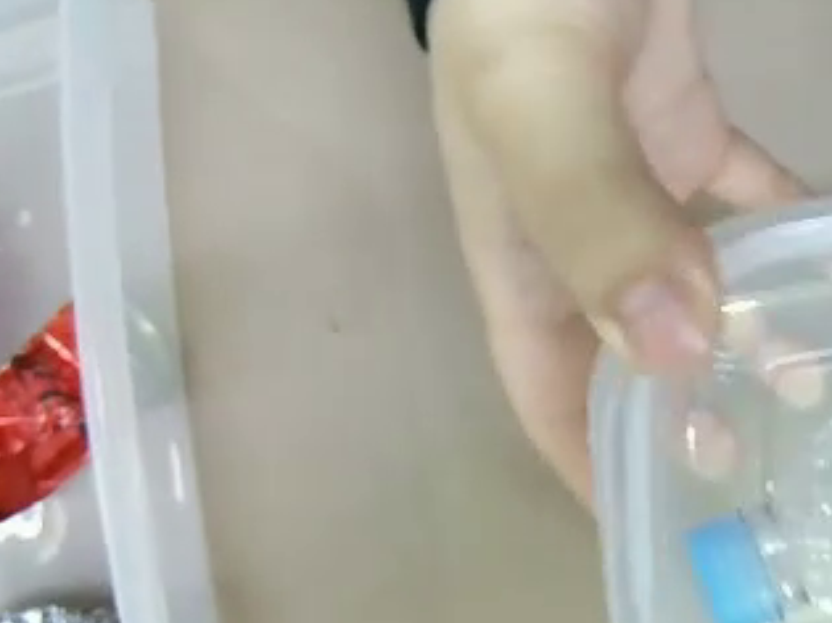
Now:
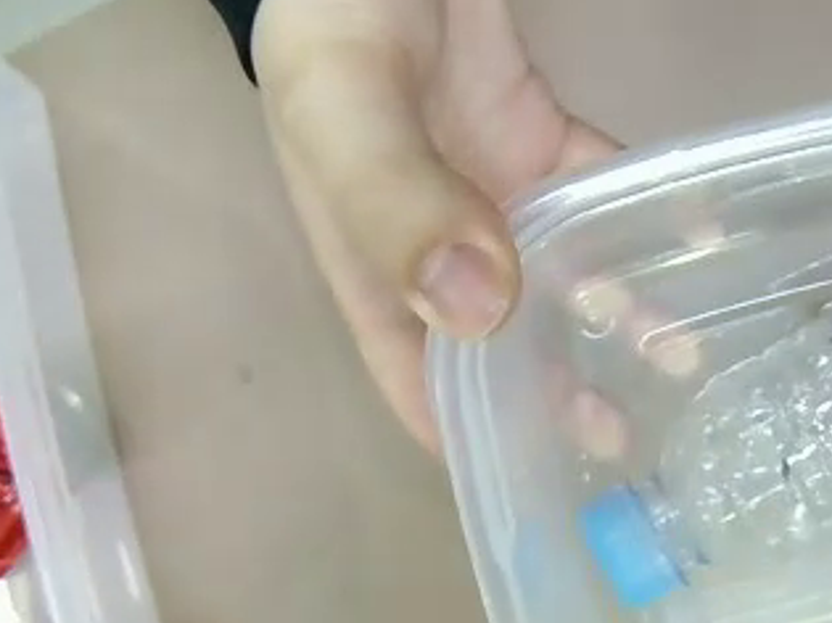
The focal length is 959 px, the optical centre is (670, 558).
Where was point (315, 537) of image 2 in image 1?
[385, 500]
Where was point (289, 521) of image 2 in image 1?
[360, 481]
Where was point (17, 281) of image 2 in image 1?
[109, 199]
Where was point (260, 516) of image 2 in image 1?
[330, 471]
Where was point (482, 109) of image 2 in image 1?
[655, 101]
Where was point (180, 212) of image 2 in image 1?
[285, 147]
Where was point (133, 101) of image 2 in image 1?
[247, 24]
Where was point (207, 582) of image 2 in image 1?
[265, 531]
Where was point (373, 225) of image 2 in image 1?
[573, 225]
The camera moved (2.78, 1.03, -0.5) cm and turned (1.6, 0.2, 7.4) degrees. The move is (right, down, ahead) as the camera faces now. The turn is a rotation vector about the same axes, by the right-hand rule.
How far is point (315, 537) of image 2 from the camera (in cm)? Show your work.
In image 1: (385, 500)
Lens distortion: too large to triangulate
Depth by eye: about 35.1 cm
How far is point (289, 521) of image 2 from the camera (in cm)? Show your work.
In image 1: (360, 481)
Lens distortion: too large to triangulate
Depth by eye: about 34.8 cm
